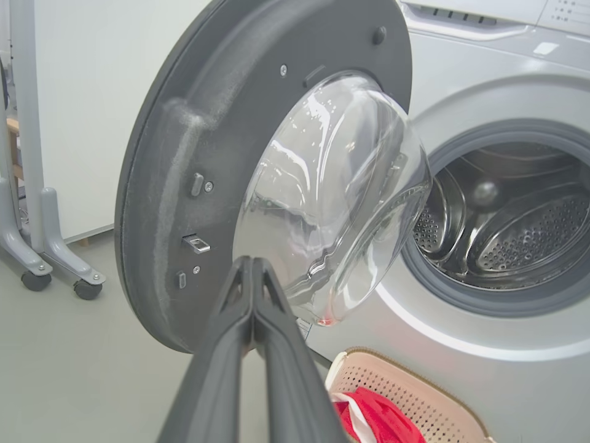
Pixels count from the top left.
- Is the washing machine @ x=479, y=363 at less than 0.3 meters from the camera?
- Nope.
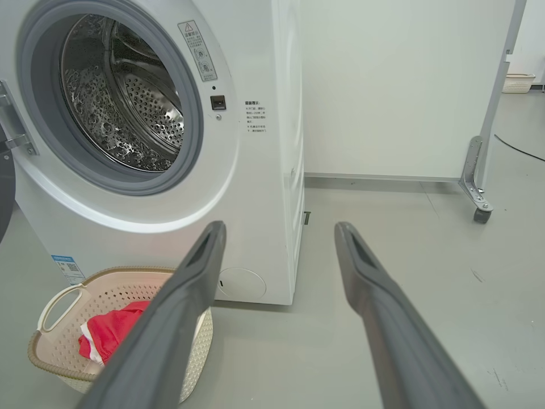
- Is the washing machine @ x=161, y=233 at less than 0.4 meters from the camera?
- Nope.
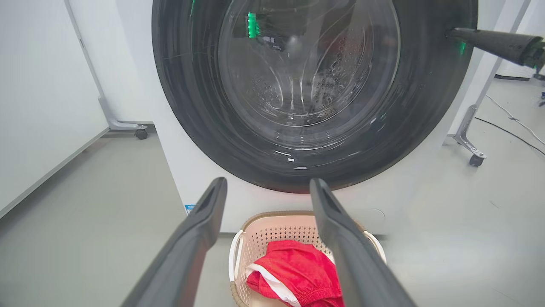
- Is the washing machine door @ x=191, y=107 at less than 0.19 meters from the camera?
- Nope.
